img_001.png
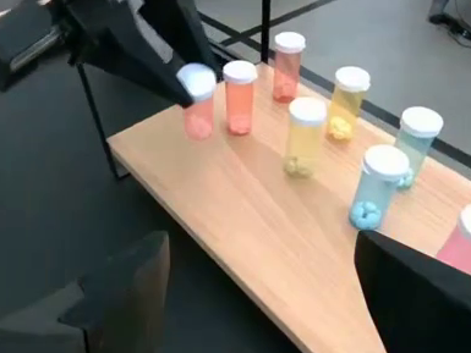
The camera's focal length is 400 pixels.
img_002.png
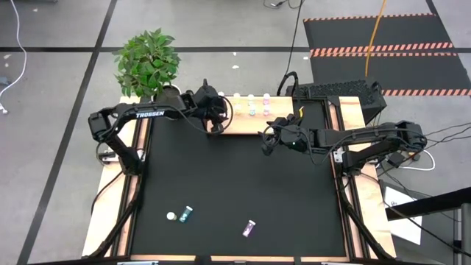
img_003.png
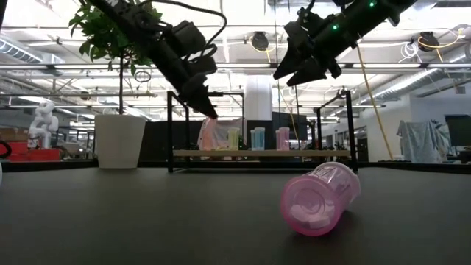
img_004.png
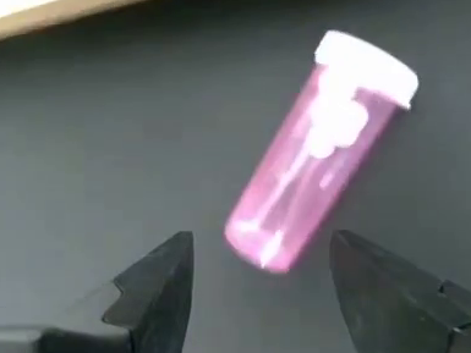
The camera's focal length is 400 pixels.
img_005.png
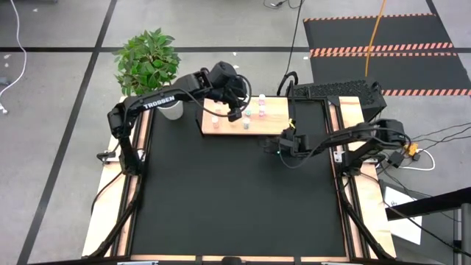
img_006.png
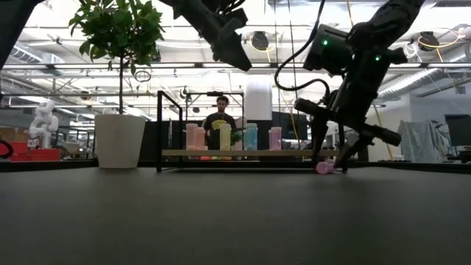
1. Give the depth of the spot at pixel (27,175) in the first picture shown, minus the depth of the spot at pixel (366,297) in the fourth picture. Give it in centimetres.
29.6 centimeters.
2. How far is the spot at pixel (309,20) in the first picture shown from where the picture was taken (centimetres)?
About 242.7 centimeters.
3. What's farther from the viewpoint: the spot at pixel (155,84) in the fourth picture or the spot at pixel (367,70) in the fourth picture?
The spot at pixel (155,84) in the fourth picture.
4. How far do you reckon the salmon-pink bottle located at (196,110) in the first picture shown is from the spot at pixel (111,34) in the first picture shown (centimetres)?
About 8.1 centimeters.
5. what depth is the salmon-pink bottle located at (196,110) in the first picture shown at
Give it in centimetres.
About 28.1 centimeters.
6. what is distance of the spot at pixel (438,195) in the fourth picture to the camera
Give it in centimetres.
About 11.7 centimeters.
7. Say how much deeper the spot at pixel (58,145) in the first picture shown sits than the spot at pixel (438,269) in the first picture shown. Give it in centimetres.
About 32.9 centimeters.
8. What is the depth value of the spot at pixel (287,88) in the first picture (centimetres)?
About 37.6 centimeters.
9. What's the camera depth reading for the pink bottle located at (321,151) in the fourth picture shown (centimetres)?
About 11.3 centimeters.
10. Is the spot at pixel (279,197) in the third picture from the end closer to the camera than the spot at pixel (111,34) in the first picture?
Yes.
